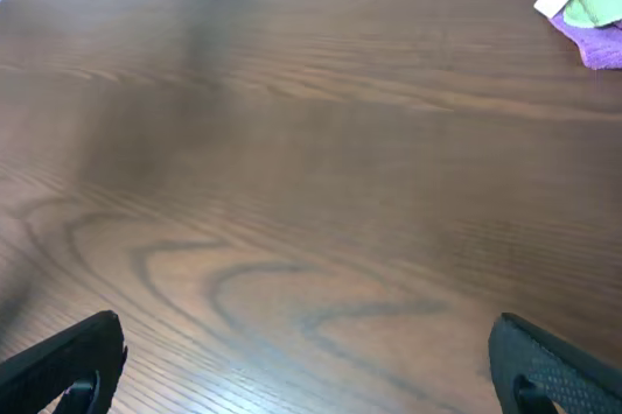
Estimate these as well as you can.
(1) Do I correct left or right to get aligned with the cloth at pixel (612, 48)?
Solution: Right.
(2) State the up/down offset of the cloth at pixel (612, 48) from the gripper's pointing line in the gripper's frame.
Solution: 5.9 centimetres up.
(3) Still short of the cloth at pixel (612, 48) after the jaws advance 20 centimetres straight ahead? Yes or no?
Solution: Yes.
